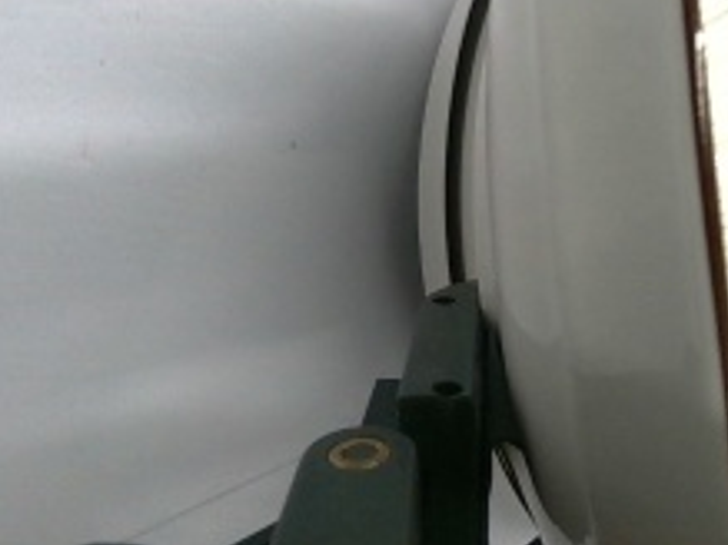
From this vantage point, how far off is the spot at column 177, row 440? 4.9 in.
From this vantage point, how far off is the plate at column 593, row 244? 2.4 in.
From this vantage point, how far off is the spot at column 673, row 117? 2.3 in.
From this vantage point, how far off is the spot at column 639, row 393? 2.3 in.
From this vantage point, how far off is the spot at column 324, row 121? 5.7 in.
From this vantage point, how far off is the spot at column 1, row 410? 4.3 in.
